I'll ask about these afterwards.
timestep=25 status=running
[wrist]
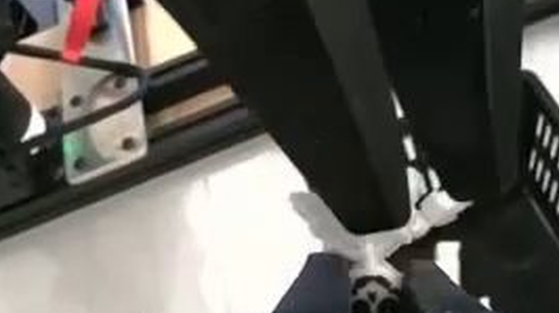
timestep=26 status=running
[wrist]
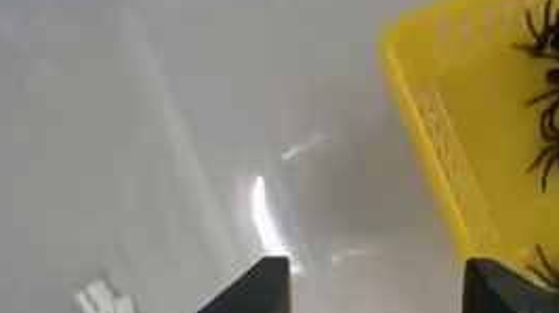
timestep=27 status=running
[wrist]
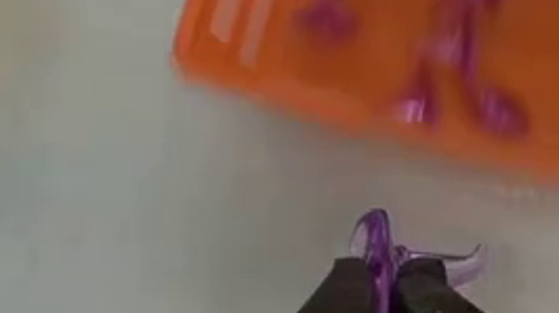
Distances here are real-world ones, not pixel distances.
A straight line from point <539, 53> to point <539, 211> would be 5.4 cm long.
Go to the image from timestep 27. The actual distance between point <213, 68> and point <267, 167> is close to 5.6 cm.
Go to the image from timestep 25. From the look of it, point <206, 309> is 34.5 cm from the camera.
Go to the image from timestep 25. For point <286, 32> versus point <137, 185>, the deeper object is point <137, 185>.
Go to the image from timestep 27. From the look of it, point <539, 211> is 22.6 cm from the camera.
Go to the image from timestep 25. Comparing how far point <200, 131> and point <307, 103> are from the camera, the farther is point <200, 131>.
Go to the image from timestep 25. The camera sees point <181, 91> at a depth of 42.0 cm.
